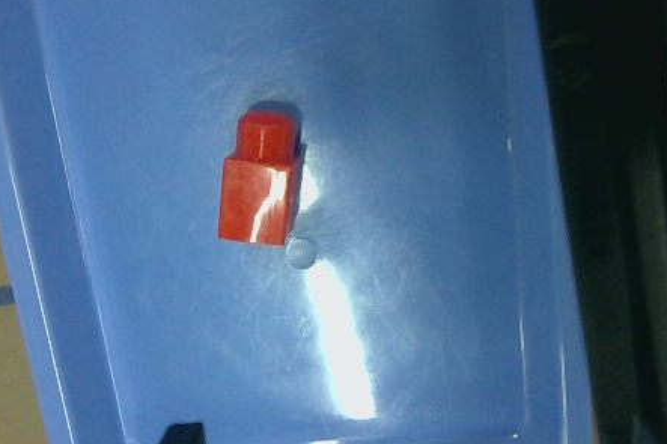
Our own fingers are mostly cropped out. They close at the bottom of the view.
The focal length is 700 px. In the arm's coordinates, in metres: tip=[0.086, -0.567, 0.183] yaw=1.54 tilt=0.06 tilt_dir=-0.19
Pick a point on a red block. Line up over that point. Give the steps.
Red block: pixel (258, 196)
Spot straight below the gripper: (392, 235)
Error right in the image ≈ -0.060 m
Error up in the image ≈ 0.027 m
Image right, in the arm's axes = (cos(yaw), sin(yaw)) = (cos(1.54), sin(1.54)) = (0.031, 1.000)
Image up, in the arm's axes = (-sin(yaw), cos(yaw)) = (-1.000, 0.031)
Move = error right × image right + error up × image up = -0.060 × (0.031, 1.000) + 0.027 × (-1.000, 0.031) = (-0.029, -0.059) m
New position = tip + move = (0.086, -0.567) + (-0.029, -0.059) = (0.057, -0.626) m
Length of the move = √((-0.029)² + (-0.059)²) = 0.066 m
Lined up before the move (within 0.02 m)? 0.066 ≥ 0.02, so no
